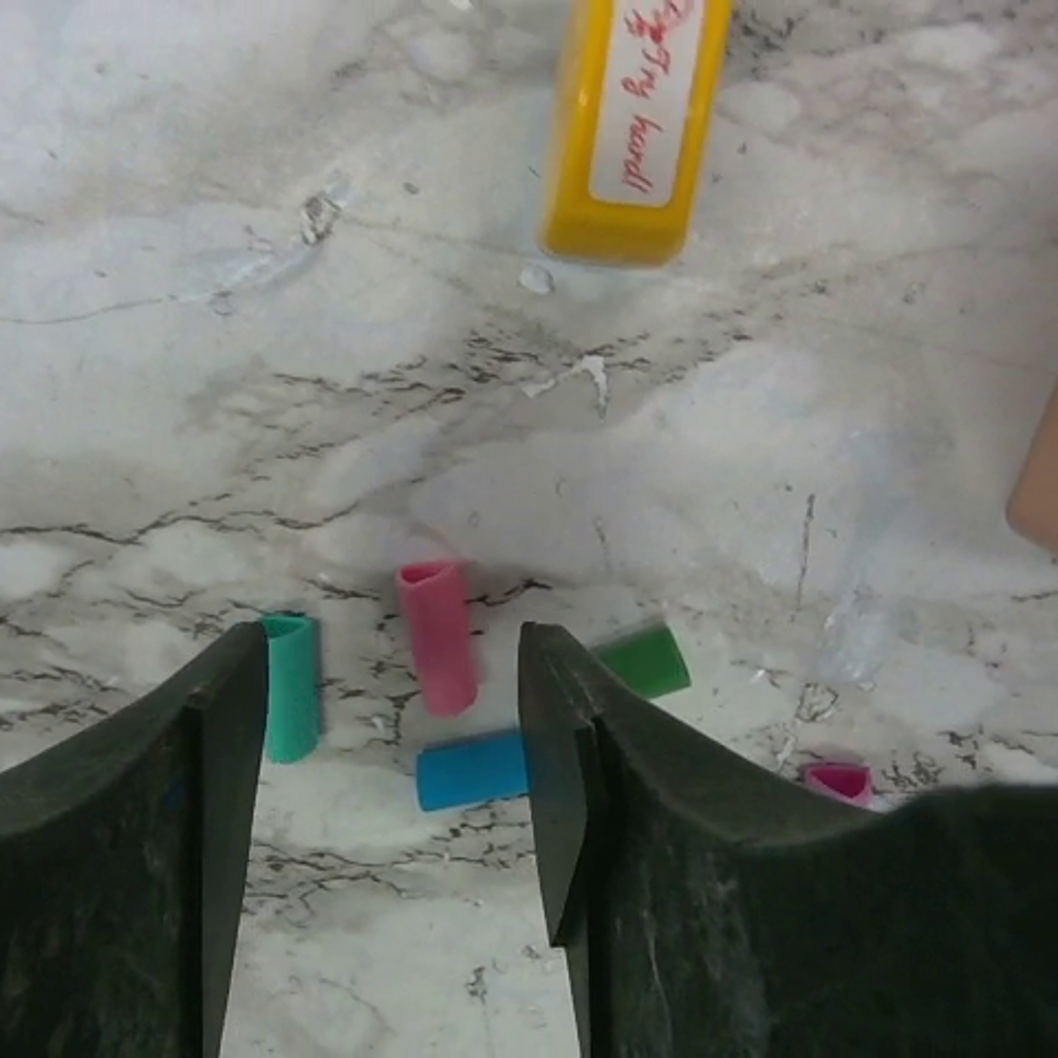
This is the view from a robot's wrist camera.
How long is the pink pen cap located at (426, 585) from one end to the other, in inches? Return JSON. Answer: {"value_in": 1.3}
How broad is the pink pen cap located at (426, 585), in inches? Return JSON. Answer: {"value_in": 0.5}
